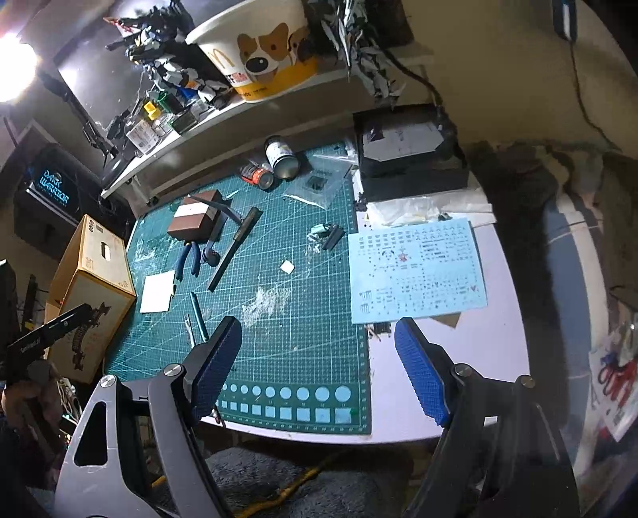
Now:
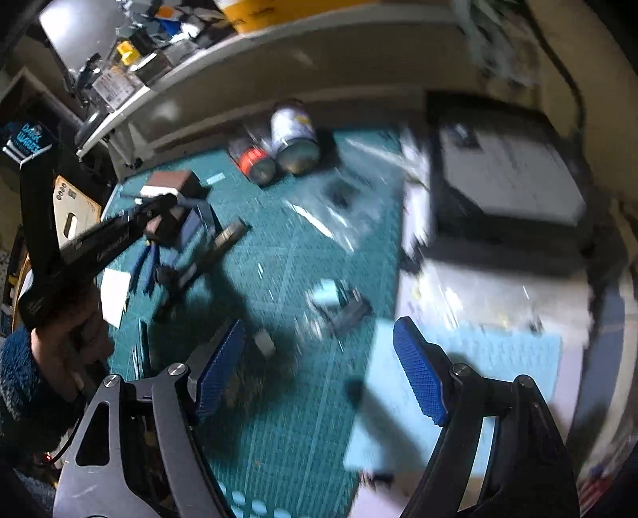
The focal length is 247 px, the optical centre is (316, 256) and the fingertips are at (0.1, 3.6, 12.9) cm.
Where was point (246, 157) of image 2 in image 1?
[255, 173]
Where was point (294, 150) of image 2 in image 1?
[284, 164]
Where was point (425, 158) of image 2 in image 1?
[357, 151]
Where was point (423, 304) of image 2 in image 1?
[371, 222]
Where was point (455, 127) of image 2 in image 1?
[370, 130]
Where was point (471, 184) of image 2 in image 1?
[376, 153]
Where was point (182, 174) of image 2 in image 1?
[210, 192]
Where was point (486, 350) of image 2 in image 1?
[414, 235]
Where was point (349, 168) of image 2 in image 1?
[318, 169]
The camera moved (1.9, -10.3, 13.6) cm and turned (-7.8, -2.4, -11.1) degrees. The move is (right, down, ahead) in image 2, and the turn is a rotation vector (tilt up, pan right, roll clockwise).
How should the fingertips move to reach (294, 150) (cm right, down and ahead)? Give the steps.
Same point in image 1: (284, 164)
Lens distortion: too large to triangulate
Depth ~ 21.1 cm
Right of the camera ~ -2.0 cm
Down from the camera ~ -9.7 cm
From the fingertips = (right, down, depth) - fingertips = (-2.0, -9.7, 21.1) - (0.1, 3.6, 12.9) = (-2.1, -13.3, 8.2) cm
If I closed now, would that point be between the fingertips? no
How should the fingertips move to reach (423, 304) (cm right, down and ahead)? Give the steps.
Same point in image 1: (371, 222)
Lens distortion: small
Corrected for the turn = (371, 222) rotated by (7.8, 2.4, 11.1) degrees = (393, 199)
Shift in y = 199 - 304 = -105 px
Pixels from centre = 199 - 256 = -57 px
Depth = (focal length * move down - pixels from centre * move ahead) / shift = (247 * (-10.3) - (-57) * 13.6) / (-105) = (-2544.1 - (-775.2)) / (-105) = -1768.9 / (-105) = 16.8 cm
Right of the camera ~ 7.9 cm
Down from the camera ~ 3.5 cm
From the fingertips = (right, down, depth) - fingertips = (7.9, 3.5, 16.8) - (0.1, 3.6, 12.9) = (7.8, -0.1, 3.9) cm
If I closed now, would that point be between the fingertips? no
